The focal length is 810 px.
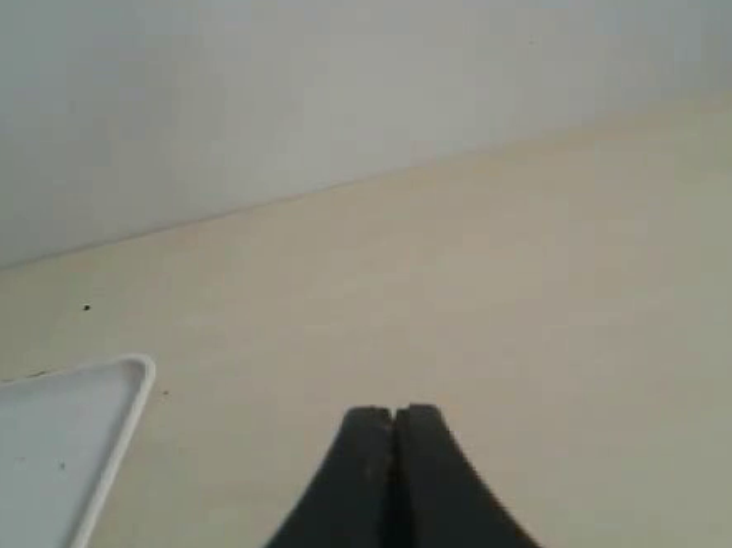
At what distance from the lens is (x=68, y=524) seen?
420 mm

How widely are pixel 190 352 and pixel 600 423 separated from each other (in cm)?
26.6

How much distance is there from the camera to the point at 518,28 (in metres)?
0.61

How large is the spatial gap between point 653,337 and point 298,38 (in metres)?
0.34

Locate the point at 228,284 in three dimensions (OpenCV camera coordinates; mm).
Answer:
(-99, 8, 590)

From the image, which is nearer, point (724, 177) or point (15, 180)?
point (724, 177)

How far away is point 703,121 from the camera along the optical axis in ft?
2.02

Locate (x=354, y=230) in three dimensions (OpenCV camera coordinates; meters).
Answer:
(-0.009, -0.033, 0.611)

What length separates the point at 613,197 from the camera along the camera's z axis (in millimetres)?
553

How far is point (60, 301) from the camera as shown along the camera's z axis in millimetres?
635

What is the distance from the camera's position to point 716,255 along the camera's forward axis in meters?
0.47

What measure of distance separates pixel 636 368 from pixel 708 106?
0.32 meters

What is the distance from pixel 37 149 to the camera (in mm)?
652

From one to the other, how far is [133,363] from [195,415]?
0.08m

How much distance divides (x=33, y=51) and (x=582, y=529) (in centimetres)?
50.4

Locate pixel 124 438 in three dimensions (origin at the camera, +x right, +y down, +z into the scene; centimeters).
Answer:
(-13.1, 8.9, 45.3)

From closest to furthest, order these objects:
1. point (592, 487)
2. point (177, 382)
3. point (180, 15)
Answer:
point (592, 487) → point (177, 382) → point (180, 15)

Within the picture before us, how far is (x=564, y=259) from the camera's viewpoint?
0.51m

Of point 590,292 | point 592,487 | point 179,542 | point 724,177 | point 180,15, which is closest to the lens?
point 592,487

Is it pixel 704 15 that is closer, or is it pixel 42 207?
pixel 704 15

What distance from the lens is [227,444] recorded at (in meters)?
0.44

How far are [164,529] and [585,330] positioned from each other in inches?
9.38

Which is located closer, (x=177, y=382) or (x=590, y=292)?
(x=590, y=292)
